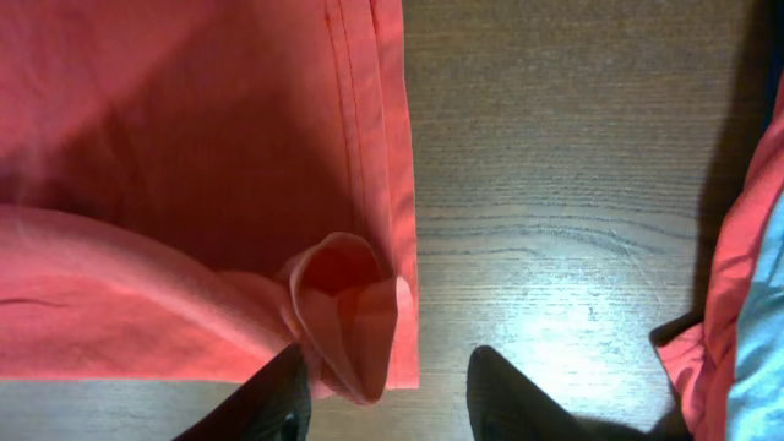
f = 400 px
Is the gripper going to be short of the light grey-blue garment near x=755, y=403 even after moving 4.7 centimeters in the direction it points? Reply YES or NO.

YES.

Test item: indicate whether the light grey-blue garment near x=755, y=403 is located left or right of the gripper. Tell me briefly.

From what I can see, right.

